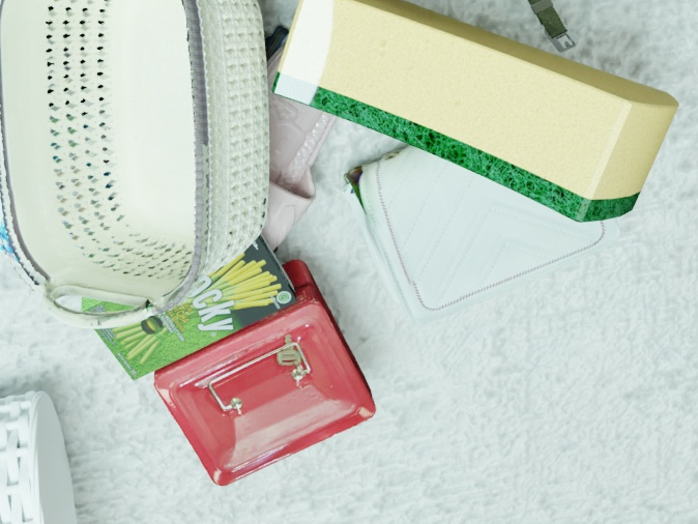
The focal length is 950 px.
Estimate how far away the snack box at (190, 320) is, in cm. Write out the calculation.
Edges: (117, 359), (281, 265)
Real size: about 14.9 cm
Size in pixels = sqrt((281 - 117)^2 + (359 - 265)^2) = 189 px
Distance = focal length * real size / size in pixels = 950 * 14.9 / 189 = 74.9 cm
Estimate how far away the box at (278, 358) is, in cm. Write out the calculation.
Edges: (174, 418), (341, 331)
Real size: about 16.2 cm
Size in pixels = sqrt((341 - 174)^2 + (418 - 331)^2) = 188 px
Distance = focal length * real size / size in pixels = 950 * 16.2 / 188 = 81.9 cm
